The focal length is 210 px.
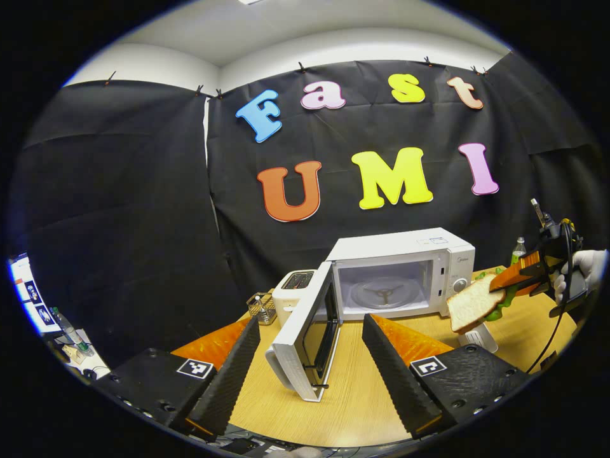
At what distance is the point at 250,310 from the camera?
0.620 m

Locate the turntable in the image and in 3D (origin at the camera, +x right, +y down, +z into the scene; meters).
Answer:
[382,294], at (0.251, 0.243, 0.600)

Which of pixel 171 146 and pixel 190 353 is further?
pixel 171 146

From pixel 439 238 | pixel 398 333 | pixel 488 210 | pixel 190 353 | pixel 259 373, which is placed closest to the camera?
pixel 190 353

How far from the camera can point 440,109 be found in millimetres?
670

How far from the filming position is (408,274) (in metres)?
0.646

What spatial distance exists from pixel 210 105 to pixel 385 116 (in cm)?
96.6

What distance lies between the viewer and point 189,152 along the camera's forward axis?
0.796 m

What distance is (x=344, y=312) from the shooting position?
55.0cm

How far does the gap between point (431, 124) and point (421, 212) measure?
0.503 m

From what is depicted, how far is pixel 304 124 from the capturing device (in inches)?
33.77

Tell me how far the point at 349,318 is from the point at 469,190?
0.805 meters

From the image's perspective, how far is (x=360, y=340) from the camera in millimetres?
451

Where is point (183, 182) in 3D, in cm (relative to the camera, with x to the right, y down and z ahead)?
(-55.5, -24.1, 78.4)

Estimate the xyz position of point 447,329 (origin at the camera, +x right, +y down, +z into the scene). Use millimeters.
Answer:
(380, 307, 385)

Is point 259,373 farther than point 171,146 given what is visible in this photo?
No

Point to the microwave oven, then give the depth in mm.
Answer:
(399, 273), 668 mm

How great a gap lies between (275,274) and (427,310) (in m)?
0.689

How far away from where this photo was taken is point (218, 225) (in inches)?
37.40
